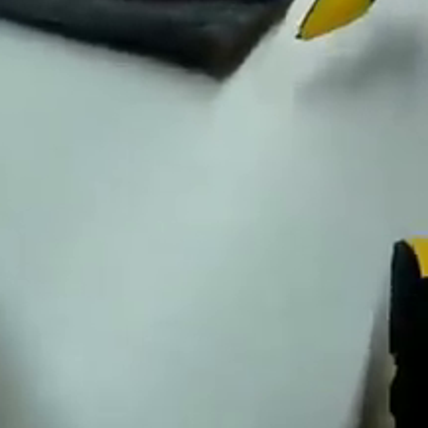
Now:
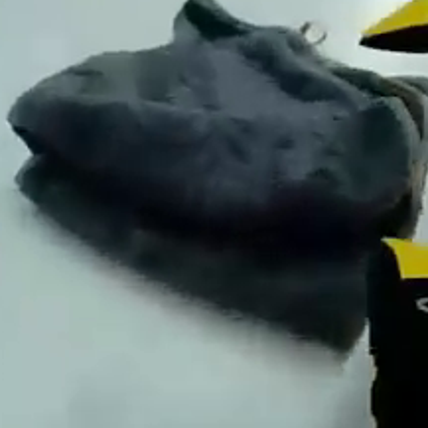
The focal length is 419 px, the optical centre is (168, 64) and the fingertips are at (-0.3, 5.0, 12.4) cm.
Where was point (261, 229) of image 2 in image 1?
out of view
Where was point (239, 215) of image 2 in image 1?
out of view
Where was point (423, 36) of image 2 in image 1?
out of view
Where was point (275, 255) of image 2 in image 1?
[164, 2]
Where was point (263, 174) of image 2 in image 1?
out of view
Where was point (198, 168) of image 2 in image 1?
out of view
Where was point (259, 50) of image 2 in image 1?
out of view
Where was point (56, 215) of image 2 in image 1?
out of view
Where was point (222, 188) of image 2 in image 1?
out of view
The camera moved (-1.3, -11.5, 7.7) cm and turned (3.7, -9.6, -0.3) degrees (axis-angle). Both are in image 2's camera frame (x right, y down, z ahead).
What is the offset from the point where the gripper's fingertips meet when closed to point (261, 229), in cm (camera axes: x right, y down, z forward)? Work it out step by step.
In image 1: out of view, so can't triangulate
Depth ≈ 18.3 cm
Right of the camera ≈ 4.4 cm
Down from the camera ≈ 7.8 cm
From the fingertips = (right, down, depth) - fingertips = (4.4, 7.8, 18.3) - (-0.3, 5.0, 12.4) = (4.7, 2.8, 5.9) cm
Is that point where the fingertips would close? no
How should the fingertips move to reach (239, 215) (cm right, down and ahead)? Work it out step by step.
In image 1: out of view, so can't triangulate
Depth ≈ 18.4 cm
Right of the camera ≈ 3.3 cm
Down from the camera ≈ 7.1 cm
From the fingertips = (right, down, depth) - fingertips = (3.3, 7.1, 18.4) - (-0.3, 5.0, 12.4) = (3.6, 2.1, 6.0) cm
Is that point where the fingertips would close? no
